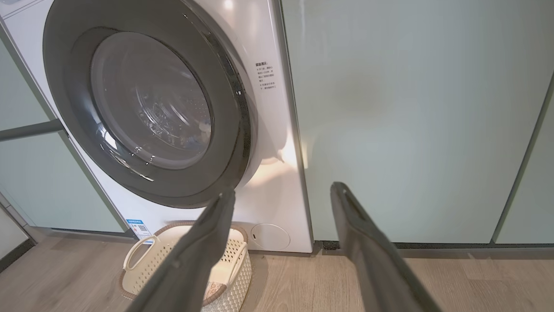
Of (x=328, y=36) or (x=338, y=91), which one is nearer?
(x=328, y=36)

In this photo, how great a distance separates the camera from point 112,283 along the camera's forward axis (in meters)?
0.730

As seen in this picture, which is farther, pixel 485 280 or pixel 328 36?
pixel 485 280

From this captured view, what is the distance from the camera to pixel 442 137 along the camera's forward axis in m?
0.414

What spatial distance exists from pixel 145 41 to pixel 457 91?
55.7 centimetres

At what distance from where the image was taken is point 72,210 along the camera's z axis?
0.797 metres

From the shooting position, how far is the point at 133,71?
0.497 meters

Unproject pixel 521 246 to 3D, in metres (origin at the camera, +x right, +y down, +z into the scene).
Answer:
(0.569, 0.211, 0.499)

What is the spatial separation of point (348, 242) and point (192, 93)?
46.9 centimetres

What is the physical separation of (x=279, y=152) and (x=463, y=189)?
15.06 inches

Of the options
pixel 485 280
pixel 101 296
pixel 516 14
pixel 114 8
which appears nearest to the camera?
pixel 516 14

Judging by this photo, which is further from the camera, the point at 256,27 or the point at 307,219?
the point at 307,219

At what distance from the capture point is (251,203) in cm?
58.8

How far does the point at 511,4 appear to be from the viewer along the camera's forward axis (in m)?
0.301

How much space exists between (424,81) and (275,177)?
0.336 metres

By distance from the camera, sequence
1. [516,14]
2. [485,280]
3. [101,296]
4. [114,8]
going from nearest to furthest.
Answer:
1. [516,14]
2. [114,8]
3. [485,280]
4. [101,296]

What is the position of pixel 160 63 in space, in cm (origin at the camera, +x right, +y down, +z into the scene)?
(-22.7, -18.0, 46.4)

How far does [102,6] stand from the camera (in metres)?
0.404

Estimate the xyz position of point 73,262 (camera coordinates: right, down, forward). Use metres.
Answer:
(-0.762, 0.399, 0.860)

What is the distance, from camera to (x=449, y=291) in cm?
51.5

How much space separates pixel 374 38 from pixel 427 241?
0.479m

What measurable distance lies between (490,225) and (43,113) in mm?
1104

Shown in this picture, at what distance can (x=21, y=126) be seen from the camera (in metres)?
0.633
